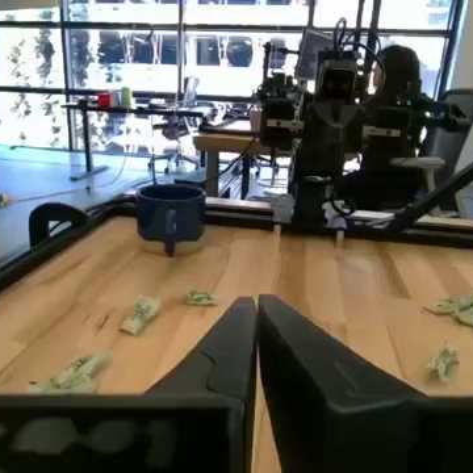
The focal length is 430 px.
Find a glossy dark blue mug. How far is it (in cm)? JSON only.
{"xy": [170, 202], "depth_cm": 59.8}
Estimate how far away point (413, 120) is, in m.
0.545
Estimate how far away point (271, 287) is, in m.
0.550
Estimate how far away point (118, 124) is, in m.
4.736
